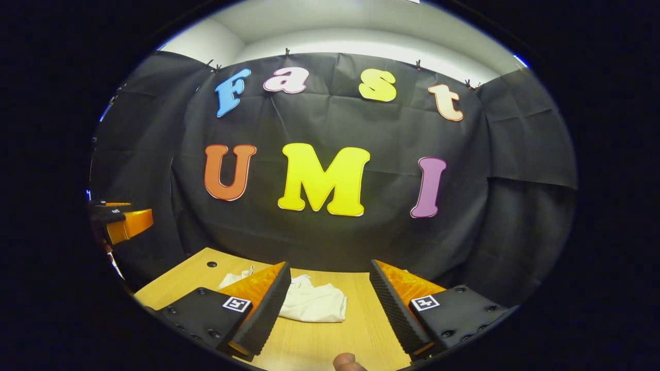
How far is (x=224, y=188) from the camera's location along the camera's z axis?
0.671 metres

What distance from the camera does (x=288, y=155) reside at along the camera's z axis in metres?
0.676

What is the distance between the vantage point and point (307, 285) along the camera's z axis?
574 mm

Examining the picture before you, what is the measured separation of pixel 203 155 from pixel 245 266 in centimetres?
67.0

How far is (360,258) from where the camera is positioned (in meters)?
0.710

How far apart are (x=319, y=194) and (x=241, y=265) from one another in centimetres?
55.8

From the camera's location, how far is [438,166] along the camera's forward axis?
669 mm

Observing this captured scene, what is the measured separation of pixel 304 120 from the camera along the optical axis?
68.0 cm

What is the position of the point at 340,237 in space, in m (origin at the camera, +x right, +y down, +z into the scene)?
(0.042, 0.233, 0.688)

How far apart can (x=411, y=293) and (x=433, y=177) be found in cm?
75.3

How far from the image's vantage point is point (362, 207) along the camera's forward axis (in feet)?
2.221

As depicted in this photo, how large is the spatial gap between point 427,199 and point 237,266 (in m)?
0.976

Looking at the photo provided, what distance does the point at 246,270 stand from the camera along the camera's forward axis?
0.612 metres

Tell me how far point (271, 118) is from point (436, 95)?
92.6 centimetres

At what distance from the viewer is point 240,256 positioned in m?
0.708

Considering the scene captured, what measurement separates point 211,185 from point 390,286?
0.868 m

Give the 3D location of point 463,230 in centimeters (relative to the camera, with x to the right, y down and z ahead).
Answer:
(74.4, 25.6, 67.8)

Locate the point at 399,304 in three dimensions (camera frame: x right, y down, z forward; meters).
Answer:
(0.038, 0.073, 0.064)
